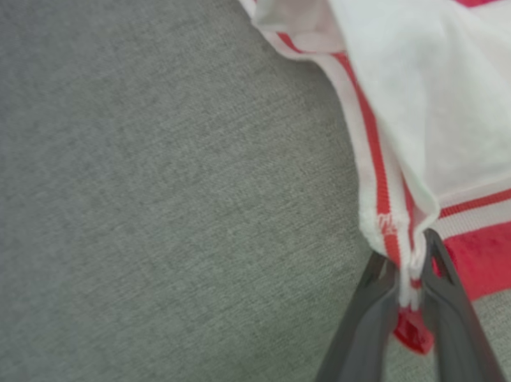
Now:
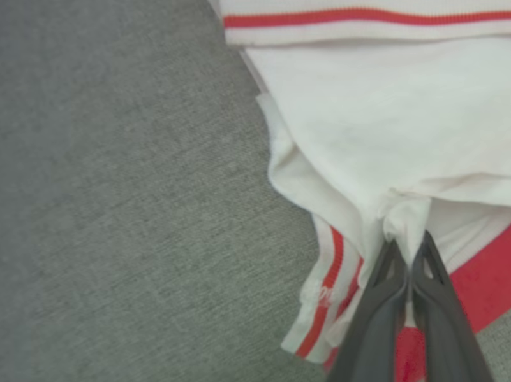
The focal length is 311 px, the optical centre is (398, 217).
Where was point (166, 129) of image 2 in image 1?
[270, 230]
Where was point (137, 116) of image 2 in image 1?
[238, 218]
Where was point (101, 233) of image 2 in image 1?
[212, 334]
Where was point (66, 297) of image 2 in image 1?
out of view
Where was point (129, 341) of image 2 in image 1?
out of view
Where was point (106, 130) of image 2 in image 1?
[207, 233]
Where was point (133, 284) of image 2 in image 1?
[247, 379]
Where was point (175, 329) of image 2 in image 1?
out of view
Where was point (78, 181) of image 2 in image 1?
[182, 285]
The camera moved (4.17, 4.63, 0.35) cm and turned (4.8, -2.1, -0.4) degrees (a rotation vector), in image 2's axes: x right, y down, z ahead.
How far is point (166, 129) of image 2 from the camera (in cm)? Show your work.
Match in image 1: (270, 230)
Lens distortion: small
With the camera's turn undone = (270, 230) rotated by (-4.8, 2.1, 0.4) degrees = (282, 255)
Disparity in y = 255 − 129 = 126 px
Pixels from centre = 255 − 217 = 38 px
Depth = (focal length × move down − pixels from centre × move ahead) ÷ disparity = (311 × 4.63 − 38 × 0.35) ÷ 126 = (1439.93 − 13.3) ÷ 126 = 1426.63 ÷ 126 = 11.3 cm
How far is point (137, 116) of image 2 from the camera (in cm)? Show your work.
Match in image 1: (238, 218)
Lens distortion: too large to triangulate
Depth by eye ≈ 11.0 cm
